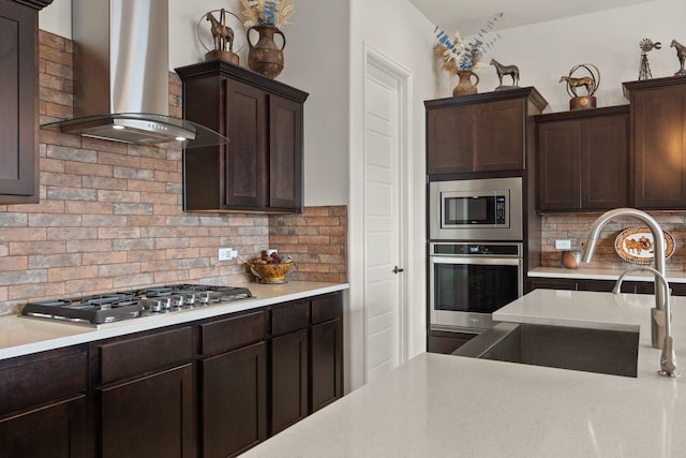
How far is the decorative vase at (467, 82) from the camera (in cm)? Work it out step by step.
Endpoints: (452, 91), (477, 91)
True span ≈ 22.8 cm
Span in pixels = 477 - 452 = 25 px
Focal length ≈ 540 px
Depth = focal length * true span / span in pixels = 540 * 22.8 / 25 = 492.5 cm
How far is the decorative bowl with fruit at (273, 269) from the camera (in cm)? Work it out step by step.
Endpoints: (247, 265), (294, 265)
True span ≈ 31.3 cm
Span in pixels = 294 - 247 = 47 px
Depth = focal length * true span / span in pixels = 540 * 31.3 / 47 = 359.6 cm
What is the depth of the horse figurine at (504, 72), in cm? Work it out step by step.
Endpoints: (491, 59), (518, 85)
True span ≈ 33.7 cm
Span in pixels = sqrt((518 - 491)^2 + (85 - 59)^2) = 37 px
Depth = focal length * true span / span in pixels = 540 * 33.7 / 37 = 491.8 cm
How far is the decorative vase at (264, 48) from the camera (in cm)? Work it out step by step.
Endpoints: (267, 24), (267, 77)
True span ≈ 35.5 cm
Span in pixels = 77 - 24 = 53 px
Depth = focal length * true span / span in pixels = 540 * 35.5 / 53 = 361.7 cm
